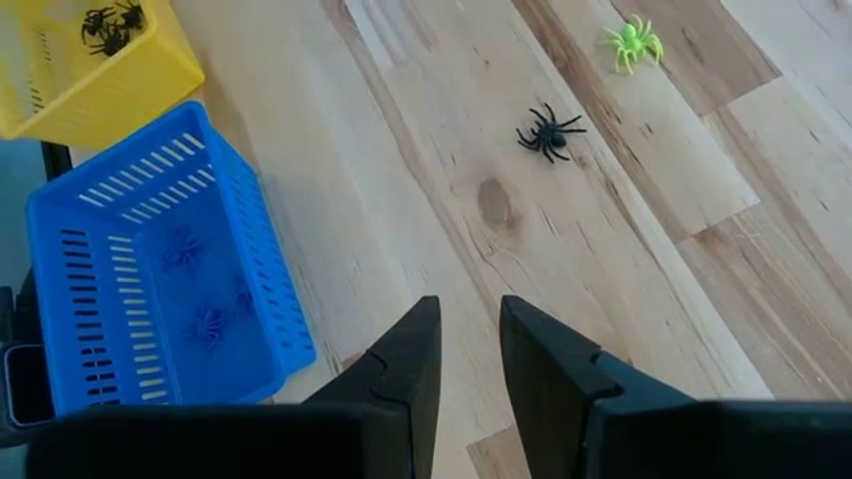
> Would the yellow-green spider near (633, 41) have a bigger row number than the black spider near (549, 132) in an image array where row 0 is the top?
No
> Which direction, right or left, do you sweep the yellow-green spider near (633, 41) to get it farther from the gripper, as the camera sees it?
Right
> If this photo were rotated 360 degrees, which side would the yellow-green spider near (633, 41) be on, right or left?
Right
